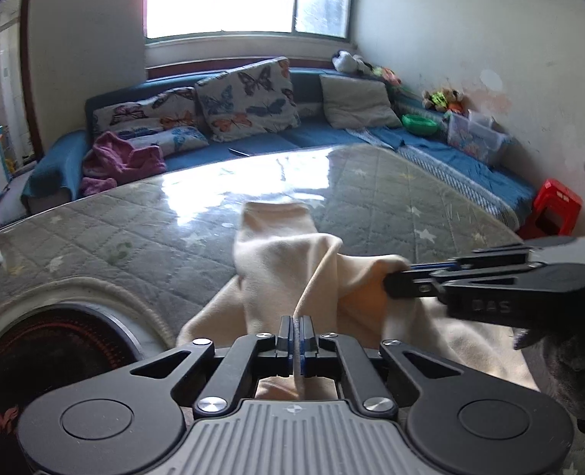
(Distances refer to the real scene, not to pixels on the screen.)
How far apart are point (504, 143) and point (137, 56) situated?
7.613 feet

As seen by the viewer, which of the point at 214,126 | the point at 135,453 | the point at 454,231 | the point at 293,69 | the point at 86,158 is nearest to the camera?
the point at 135,453

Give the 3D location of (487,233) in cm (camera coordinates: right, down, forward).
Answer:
(27.6, -0.9, 33.7)

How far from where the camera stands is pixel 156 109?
1323 millimetres

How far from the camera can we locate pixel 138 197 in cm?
35.8

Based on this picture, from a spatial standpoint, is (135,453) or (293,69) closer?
(135,453)

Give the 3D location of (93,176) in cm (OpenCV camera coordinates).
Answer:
(-85.4, -27.5, 99.1)

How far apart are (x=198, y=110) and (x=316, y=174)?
1356 millimetres

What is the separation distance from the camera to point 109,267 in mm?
248

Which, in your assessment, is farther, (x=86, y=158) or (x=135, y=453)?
(x=86, y=158)

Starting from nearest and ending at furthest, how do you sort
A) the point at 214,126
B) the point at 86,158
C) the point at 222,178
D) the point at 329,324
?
the point at 329,324 < the point at 222,178 < the point at 86,158 < the point at 214,126

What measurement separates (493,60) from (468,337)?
217.6 centimetres

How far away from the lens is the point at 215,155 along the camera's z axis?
130.2 cm

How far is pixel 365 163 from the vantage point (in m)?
0.484

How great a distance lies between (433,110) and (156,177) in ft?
6.930

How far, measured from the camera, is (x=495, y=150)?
1411mm

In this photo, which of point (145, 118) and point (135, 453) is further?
point (145, 118)

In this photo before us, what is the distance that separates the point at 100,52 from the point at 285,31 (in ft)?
5.712

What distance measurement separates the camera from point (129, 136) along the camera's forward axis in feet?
4.003

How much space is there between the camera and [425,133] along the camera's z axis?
1.753m

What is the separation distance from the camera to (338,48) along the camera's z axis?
2.427 meters

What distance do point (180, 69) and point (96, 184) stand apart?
121.5cm

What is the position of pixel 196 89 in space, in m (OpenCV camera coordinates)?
(-0.553, -0.861, 1.419)
